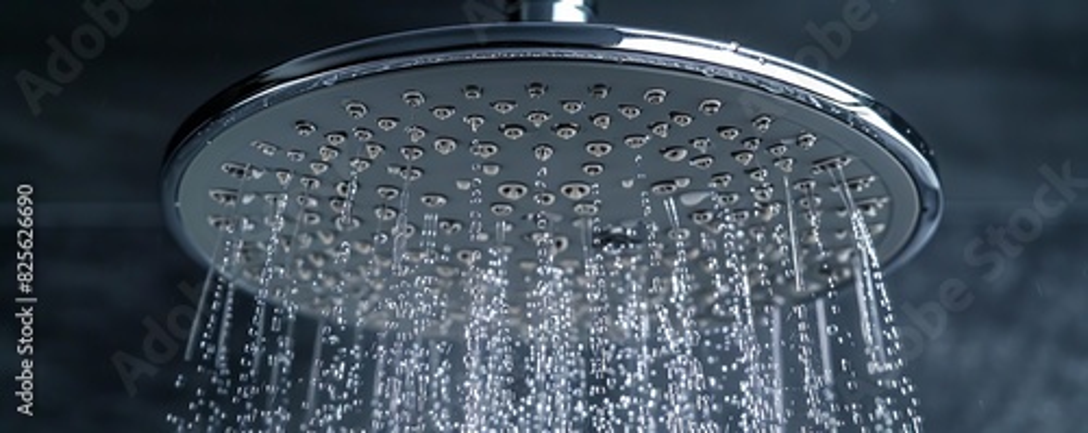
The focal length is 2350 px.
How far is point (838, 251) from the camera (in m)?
0.716
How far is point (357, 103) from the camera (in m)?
0.627
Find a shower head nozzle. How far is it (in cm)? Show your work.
Location: (542, 168)
Edge pixels: (164, 181), (928, 168)
Apparent size = sqrt((928 - 164)^2 + (181 - 168)^2) = 764 px
Physical size: about 21.5 cm
Distance = focal length * physical size / apparent size = 2350 * 21.5 / 764 = 66.1 cm
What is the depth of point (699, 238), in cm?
70.5
